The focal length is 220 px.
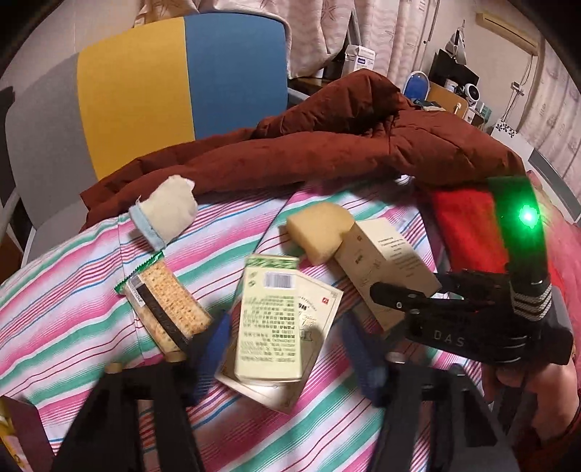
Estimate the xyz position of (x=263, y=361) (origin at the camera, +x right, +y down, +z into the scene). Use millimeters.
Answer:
(-10, 51, 96)

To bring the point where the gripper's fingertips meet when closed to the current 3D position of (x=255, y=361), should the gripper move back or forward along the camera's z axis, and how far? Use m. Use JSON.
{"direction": "back", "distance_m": 0.035}

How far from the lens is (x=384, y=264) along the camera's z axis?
0.607 feet

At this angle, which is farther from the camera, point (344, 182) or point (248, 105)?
point (248, 105)

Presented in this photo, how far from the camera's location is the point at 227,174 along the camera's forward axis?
0.234 metres

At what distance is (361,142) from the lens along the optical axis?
0.242m

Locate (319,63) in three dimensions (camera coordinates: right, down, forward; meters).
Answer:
(0.167, -0.925, 0.788)

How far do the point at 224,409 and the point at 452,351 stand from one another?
15.9 cm

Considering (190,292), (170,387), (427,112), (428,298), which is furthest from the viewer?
(427,112)

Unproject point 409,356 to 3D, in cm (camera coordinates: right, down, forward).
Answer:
(12.1, 10.1, 17.7)

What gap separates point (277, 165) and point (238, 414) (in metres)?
0.244

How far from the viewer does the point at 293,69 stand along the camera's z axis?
79.5cm

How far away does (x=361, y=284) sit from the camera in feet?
0.696

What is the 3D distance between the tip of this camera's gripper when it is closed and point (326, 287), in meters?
0.044

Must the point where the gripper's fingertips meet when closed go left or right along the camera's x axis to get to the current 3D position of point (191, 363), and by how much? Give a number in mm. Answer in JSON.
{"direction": "left", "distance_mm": 35}

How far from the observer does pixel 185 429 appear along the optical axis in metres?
0.041

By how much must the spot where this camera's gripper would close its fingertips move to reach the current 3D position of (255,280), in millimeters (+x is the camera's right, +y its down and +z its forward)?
(-16, -20, -12)

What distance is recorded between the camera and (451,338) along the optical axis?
0.301 feet

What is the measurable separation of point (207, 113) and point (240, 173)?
0.578 metres

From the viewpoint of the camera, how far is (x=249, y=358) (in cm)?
9.6

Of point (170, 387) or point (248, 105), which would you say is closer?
point (170, 387)

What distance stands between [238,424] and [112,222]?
0.928ft

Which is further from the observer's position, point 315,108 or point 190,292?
point 315,108

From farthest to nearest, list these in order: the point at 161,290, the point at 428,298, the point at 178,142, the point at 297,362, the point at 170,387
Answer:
1. the point at 178,142
2. the point at 161,290
3. the point at 428,298
4. the point at 297,362
5. the point at 170,387

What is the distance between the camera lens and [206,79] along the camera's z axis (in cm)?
53.0

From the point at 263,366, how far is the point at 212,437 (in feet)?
0.318

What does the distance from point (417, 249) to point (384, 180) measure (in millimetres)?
158
